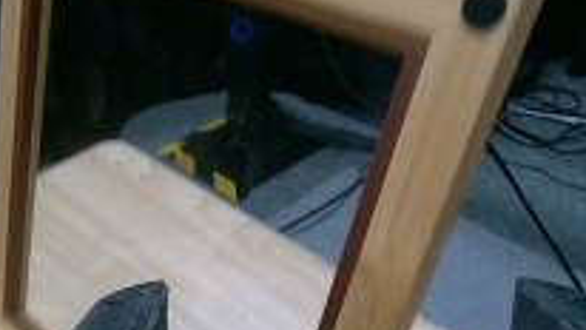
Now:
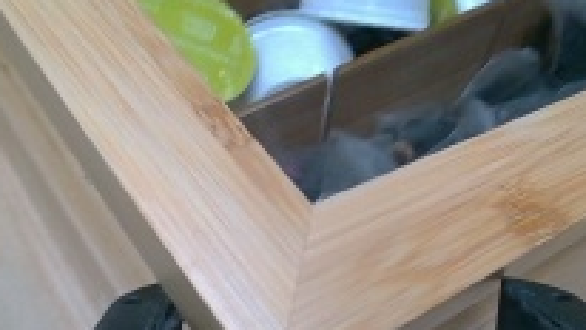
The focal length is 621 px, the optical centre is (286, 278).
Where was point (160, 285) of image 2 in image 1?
on the gripper
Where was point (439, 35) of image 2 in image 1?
out of view
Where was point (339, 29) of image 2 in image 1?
out of view
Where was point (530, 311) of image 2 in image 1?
on the gripper
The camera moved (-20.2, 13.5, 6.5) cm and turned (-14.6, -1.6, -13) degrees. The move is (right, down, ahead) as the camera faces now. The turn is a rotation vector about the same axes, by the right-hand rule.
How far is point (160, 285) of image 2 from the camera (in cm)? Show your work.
Match in image 1: it moves with the camera, so can't triangulate
Depth ≈ 9.4 cm
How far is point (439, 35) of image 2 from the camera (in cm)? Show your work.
Match in image 1: out of view, so can't triangulate
Depth ≈ 18.3 cm
